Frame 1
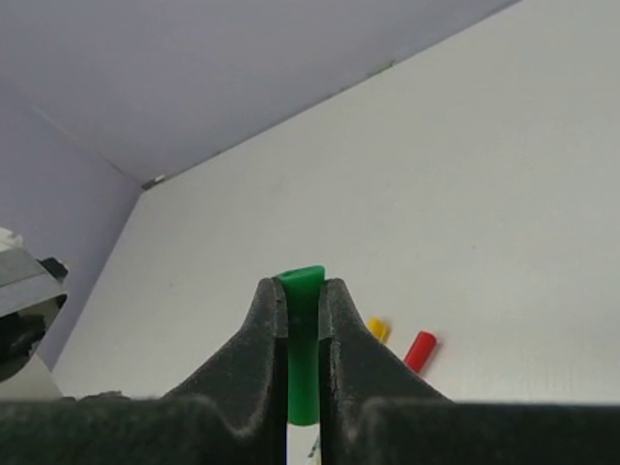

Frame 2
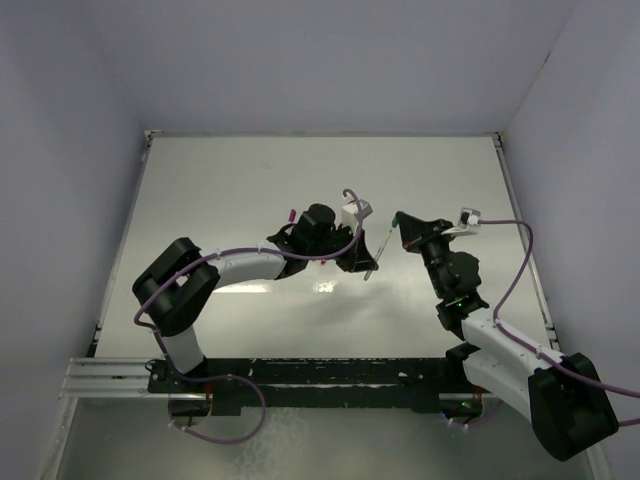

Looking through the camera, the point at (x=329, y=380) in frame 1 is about 8.7 cm away.
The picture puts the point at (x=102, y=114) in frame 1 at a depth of 87.2 cm.
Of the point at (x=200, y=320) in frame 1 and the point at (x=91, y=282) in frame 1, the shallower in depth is the point at (x=200, y=320) in frame 1.
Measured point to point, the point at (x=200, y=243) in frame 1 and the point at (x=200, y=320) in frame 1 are 12.9 cm apart.
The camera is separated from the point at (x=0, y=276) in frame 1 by 17.0 cm.
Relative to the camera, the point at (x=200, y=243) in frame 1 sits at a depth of 70.5 cm.
